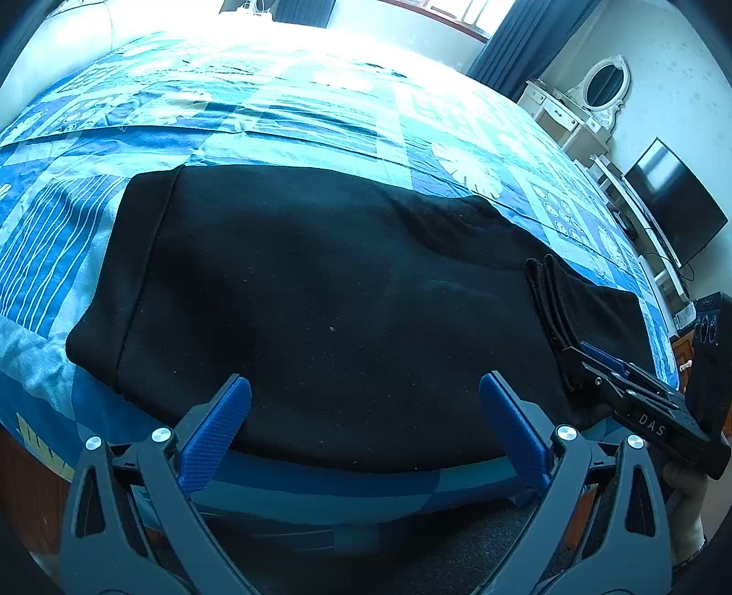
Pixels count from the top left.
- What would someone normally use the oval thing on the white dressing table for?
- Looking at their reflection
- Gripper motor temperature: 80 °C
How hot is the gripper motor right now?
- 80 °C
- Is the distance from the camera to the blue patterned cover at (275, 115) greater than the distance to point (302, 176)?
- Yep.
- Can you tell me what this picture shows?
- A dark garment lies on a bed with a blue patterned cover, with gripper jaws in front, a second hand-held gripper at the right, and a dressing table and screen in the background.
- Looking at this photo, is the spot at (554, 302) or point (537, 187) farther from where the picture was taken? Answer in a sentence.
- Between the spot at (554, 302) and point (537, 187), the one lying at greater depth is point (537, 187).
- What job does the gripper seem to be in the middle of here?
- It seems to be folding or straightening a dark piece of clothing.
